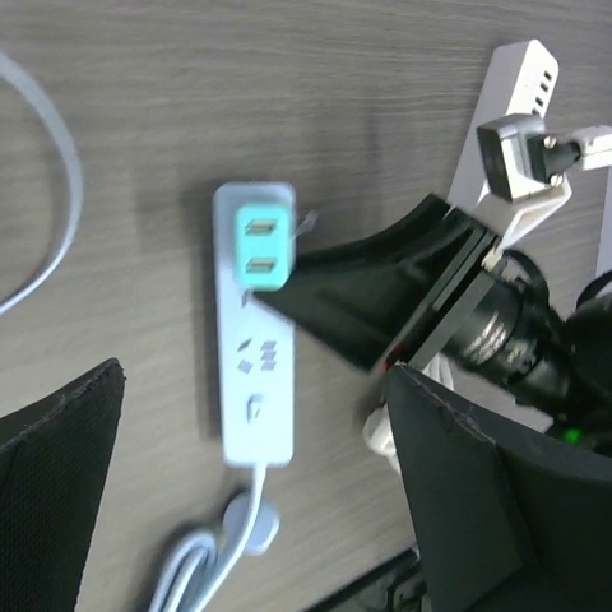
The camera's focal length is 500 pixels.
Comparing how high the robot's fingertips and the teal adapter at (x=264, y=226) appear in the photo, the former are lower.
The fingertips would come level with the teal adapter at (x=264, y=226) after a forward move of 9.8 cm.
